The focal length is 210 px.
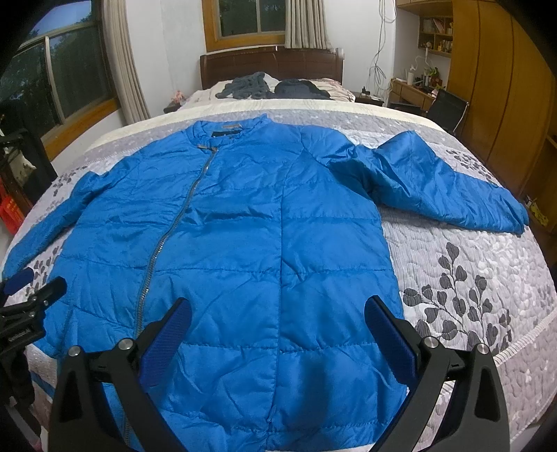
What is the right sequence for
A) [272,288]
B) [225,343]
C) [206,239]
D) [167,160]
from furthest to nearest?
[167,160] → [206,239] → [272,288] → [225,343]

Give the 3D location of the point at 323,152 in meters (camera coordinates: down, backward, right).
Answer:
(-0.128, -0.299, 0.068)

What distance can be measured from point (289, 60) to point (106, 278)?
2873 mm

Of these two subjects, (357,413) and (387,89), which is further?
(387,89)

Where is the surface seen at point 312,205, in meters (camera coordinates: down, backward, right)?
(-0.034, -0.227, 0.037)

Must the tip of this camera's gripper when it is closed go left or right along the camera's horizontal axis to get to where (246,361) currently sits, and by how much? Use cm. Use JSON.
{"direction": "left", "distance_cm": 2.3}

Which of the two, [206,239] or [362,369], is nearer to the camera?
[362,369]

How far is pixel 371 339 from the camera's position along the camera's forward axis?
13.4cm

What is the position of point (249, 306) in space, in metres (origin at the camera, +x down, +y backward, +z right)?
(0.052, -0.154, -0.022)

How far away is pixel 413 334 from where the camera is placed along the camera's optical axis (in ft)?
0.229

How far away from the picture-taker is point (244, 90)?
1.841 metres

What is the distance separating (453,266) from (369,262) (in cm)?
14.0

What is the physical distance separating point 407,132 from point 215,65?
2865 mm

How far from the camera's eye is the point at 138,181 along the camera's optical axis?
11.95 inches

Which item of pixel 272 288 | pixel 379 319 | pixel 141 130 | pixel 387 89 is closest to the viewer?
pixel 379 319

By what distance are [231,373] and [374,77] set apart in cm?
323.3

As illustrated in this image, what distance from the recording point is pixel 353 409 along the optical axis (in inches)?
3.99

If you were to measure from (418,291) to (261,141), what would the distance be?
0.328 m

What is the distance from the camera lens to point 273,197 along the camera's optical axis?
0.240 meters

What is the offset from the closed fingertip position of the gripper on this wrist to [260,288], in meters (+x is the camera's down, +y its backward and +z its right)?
(0.003, -0.033, -0.015)

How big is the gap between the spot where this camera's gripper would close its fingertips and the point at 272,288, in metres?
0.035

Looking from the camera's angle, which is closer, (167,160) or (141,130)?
(167,160)

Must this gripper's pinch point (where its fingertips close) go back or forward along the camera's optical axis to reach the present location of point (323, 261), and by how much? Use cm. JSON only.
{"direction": "forward", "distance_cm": 4.8}

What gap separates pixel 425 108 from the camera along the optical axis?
4.882 feet

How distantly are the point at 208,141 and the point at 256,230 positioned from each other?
0.907 ft

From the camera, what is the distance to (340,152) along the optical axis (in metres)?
0.299

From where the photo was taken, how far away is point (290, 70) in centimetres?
205.6
